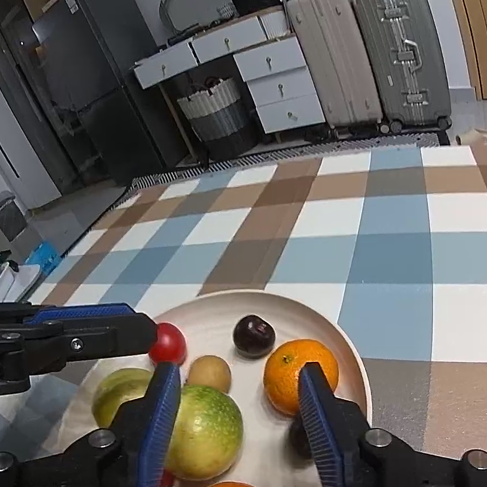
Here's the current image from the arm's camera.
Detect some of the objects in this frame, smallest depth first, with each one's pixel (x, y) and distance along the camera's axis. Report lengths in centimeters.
- small brown fruit: [213, 371], 20.5 cm
- laundry basket: [217, 114], 175.0 cm

